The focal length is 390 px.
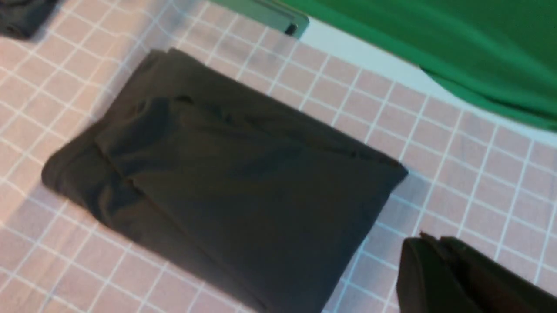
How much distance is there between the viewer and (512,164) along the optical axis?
1.605 feet

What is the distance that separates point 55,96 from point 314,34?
14.05 inches

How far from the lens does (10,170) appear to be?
0.486m

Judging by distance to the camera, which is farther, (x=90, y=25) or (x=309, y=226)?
(x=90, y=25)

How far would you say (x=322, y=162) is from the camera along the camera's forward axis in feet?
1.515

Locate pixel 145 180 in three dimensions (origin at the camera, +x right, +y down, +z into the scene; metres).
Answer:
(-0.161, 0.019, 0.452)

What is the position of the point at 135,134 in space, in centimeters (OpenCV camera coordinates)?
(-18.1, -3.5, 47.3)

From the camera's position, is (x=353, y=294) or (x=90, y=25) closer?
(x=353, y=294)

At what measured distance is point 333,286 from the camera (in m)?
0.427

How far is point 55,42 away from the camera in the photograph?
1.801ft

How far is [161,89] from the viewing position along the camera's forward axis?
1.662ft

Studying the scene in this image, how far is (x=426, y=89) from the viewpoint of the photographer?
52.4 cm

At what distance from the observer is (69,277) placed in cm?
44.3

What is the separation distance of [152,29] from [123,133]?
162mm

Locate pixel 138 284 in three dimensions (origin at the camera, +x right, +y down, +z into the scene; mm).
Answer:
(-164, 135, 440)

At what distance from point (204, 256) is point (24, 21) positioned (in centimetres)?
41.4

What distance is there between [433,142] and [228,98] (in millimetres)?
265

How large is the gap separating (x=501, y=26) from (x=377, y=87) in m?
0.179

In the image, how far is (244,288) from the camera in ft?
1.413

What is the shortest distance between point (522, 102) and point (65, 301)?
59.3cm
